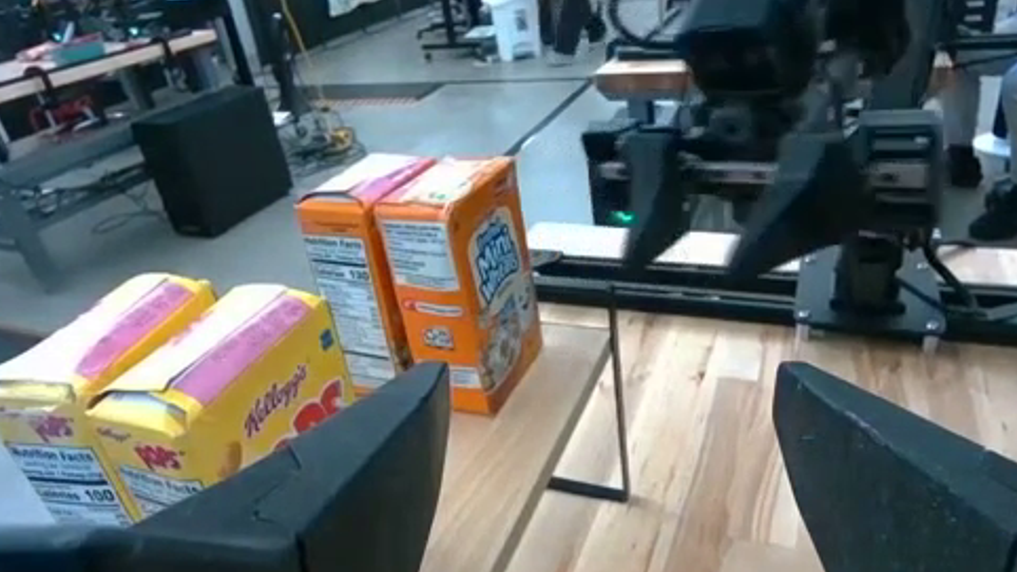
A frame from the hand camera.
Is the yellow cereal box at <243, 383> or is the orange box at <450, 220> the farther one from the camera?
The orange box
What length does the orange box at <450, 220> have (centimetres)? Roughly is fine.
About 13 cm
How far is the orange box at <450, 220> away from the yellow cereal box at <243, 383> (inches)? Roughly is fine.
About 5 in
